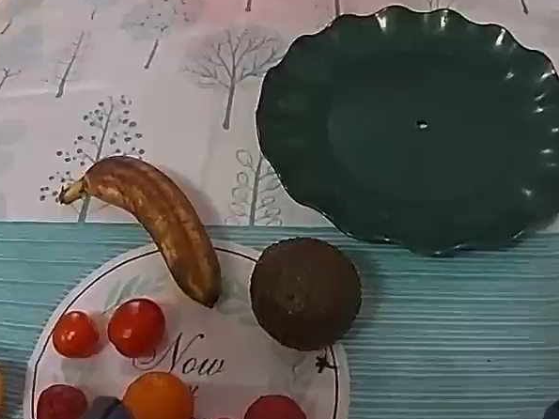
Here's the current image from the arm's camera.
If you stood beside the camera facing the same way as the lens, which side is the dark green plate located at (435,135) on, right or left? right
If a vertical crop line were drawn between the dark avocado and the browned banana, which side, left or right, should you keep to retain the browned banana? left
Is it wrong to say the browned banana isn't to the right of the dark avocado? no
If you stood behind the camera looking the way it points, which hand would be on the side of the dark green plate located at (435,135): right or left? right
